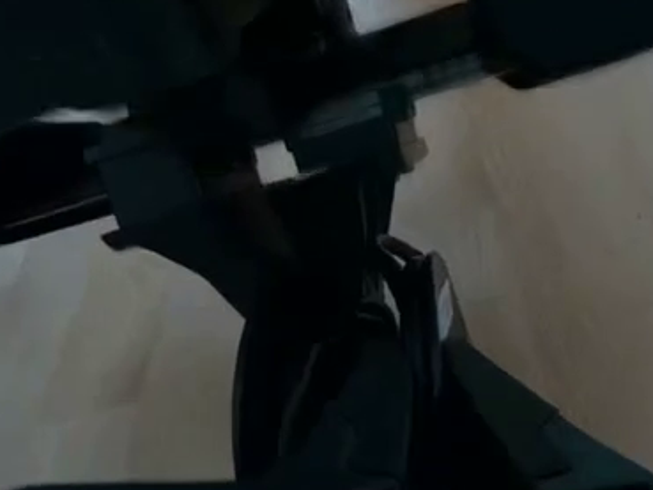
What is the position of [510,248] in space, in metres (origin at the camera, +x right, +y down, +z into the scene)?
(0.055, 0.001, 0.169)

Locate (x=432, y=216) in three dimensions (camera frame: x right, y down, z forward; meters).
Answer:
(0.035, -0.009, 0.188)

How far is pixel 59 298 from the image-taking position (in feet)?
0.758

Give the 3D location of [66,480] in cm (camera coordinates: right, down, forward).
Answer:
(-7.7, 7.0, 17.5)

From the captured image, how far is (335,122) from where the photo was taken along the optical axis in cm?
11.2

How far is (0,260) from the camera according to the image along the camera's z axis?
26.3cm

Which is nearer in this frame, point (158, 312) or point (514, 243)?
point (514, 243)

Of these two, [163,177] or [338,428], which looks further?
[163,177]

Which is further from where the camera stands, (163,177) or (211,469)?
(211,469)

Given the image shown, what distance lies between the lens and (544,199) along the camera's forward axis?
176mm

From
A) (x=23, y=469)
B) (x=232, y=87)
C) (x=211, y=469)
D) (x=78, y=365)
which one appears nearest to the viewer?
(x=232, y=87)

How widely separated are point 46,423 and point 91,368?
2.1 cm

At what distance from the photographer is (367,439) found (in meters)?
0.066

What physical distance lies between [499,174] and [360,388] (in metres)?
0.127

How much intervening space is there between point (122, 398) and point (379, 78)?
0.134 metres

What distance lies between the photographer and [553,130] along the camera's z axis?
193mm

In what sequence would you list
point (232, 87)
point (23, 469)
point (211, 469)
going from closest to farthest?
1. point (232, 87)
2. point (211, 469)
3. point (23, 469)

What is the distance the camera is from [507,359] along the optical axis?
0.147 metres

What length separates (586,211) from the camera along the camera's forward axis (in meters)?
0.167

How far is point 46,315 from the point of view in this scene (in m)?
0.227

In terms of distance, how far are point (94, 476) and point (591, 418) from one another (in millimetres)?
140

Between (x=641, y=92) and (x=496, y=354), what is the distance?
0.109m

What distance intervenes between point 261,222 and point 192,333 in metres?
0.086
